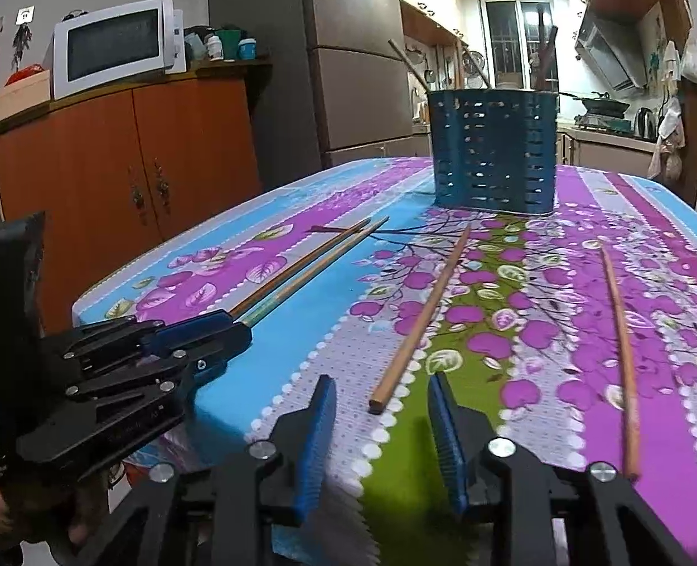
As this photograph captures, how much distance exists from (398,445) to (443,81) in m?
3.801

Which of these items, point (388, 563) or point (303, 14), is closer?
point (388, 563)

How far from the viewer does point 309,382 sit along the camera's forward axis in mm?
163

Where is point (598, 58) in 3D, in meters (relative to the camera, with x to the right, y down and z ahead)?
(1.856, -1.806, 1.678)

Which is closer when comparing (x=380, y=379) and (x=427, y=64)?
(x=380, y=379)

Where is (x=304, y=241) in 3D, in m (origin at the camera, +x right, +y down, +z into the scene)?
(-0.045, -0.043, 0.347)

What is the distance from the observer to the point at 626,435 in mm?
94

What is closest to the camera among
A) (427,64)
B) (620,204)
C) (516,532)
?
(516,532)

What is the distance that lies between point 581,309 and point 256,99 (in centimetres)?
125.5

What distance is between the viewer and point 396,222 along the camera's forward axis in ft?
1.179

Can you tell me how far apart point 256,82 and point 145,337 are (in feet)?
3.910

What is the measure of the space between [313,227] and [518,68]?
12.089ft

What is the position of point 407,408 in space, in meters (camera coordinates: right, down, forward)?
(0.025, 0.054, 0.138)

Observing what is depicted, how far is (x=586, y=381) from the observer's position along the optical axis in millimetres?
126

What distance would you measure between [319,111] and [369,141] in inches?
9.60

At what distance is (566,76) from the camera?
2444 mm

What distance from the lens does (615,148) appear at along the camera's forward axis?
3.862 ft

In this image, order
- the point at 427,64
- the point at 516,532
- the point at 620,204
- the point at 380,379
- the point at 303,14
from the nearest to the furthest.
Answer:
the point at 516,532, the point at 380,379, the point at 620,204, the point at 303,14, the point at 427,64

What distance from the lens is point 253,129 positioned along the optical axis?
45.90 inches

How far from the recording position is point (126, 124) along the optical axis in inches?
27.00

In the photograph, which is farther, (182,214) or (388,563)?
(182,214)

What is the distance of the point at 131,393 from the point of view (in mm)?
118

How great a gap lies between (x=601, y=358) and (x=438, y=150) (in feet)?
0.973
